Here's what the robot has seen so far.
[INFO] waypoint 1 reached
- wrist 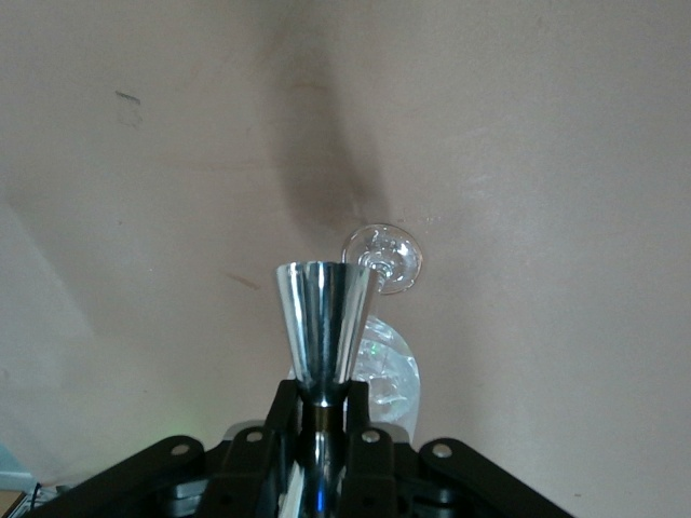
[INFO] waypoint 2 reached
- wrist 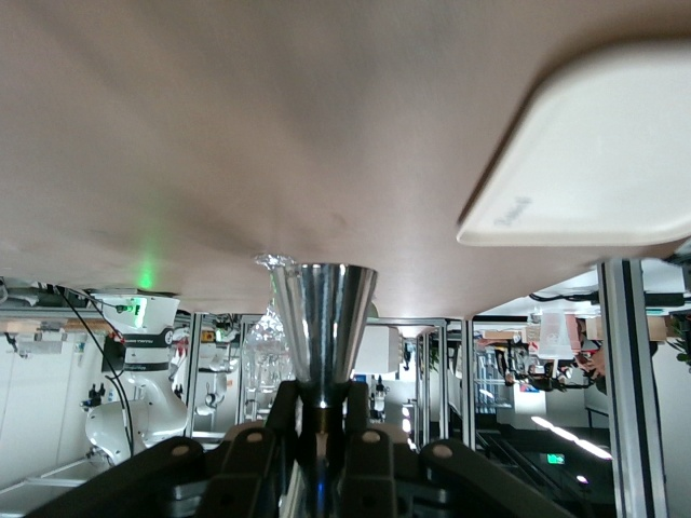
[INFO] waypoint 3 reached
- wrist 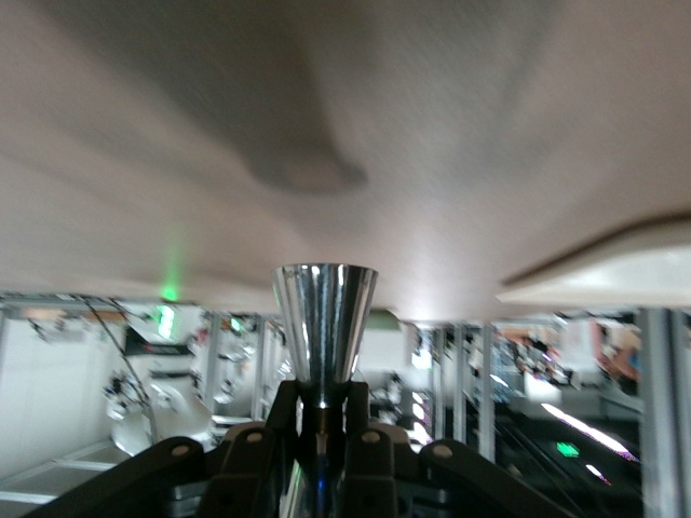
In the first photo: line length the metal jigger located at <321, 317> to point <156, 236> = 306 mm
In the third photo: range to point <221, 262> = 359 mm
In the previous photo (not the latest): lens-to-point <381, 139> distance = 264 mm
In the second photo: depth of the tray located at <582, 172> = 299 mm
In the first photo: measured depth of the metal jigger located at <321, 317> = 140 mm
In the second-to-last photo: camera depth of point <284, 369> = 622 mm
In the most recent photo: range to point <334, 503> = 138 mm
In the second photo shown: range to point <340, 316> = 142 mm
